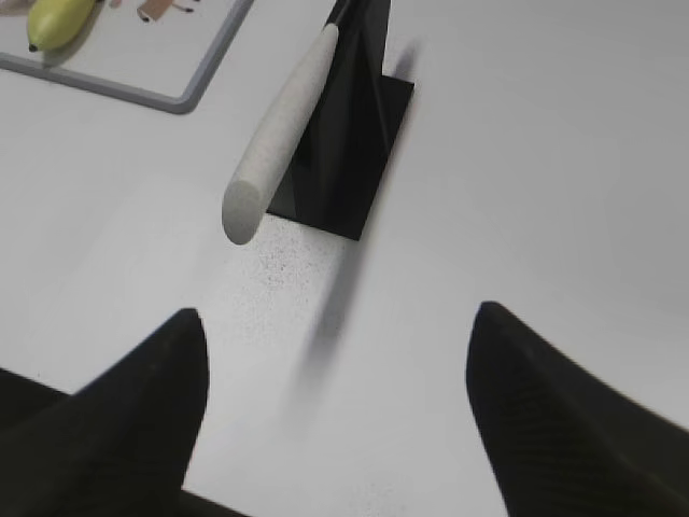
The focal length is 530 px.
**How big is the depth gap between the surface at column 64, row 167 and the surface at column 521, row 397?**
That's about 30.9cm.

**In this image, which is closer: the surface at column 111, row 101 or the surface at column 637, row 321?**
Closer: the surface at column 637, row 321

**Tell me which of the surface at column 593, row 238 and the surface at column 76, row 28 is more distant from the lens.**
the surface at column 76, row 28

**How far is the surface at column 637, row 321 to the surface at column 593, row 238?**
Estimated: 6.4cm.

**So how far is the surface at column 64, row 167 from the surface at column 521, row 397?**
Estimated: 40.3cm.

